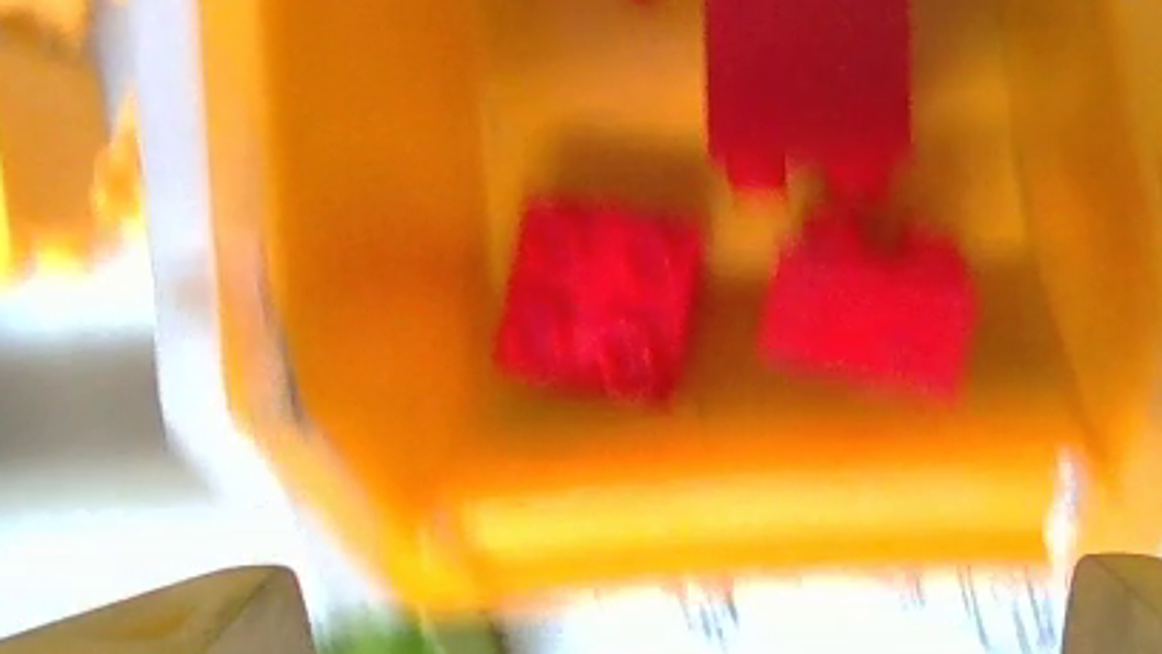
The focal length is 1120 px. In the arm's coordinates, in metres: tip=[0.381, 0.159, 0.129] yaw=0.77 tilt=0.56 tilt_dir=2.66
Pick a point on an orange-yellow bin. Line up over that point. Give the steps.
Orange-yellow bin: pixel (723, 501)
Spot straight below the gripper: (774, 474)
Offset right in the image ≈ -0.008 m
Offset up in the image ≈ -0.004 m
Image right, in the arm's axes = (cos(yaw), sin(yaw)) = (cos(0.77), sin(0.77)) = (0.718, 0.696)
Image up, in the arm's axes = (-sin(yaw), cos(yaw)) = (-0.696, 0.718)
Move = offset right × image right + offset up × image up = -0.008 × (0.718, 0.696) + (-0.004) × (-0.696, 0.718) = (-0.003, -0.008) m
Target = tip + move = (0.381, 0.159) + (-0.003, -0.008) = (0.378, 0.151) m
Length of the move = √((-0.003)² + (-0.008)²) = 0.009 m
Lined up already (within 0.02 m)? 0.009 < 0.02, so yes
